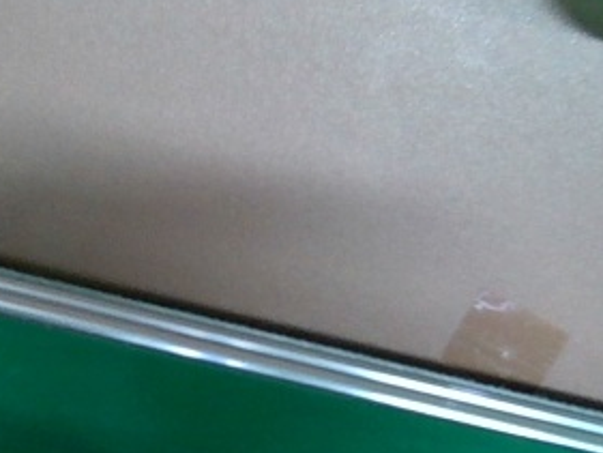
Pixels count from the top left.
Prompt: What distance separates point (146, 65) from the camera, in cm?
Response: roughly 22.3 cm

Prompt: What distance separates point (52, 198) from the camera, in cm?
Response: roughly 22.8 cm

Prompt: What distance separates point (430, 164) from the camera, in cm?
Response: roughly 22.7 cm

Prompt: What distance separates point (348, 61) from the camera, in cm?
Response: roughly 22.3 cm

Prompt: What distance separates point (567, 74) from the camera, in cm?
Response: roughly 22.4 cm

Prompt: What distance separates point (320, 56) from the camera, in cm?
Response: roughly 22.3 cm

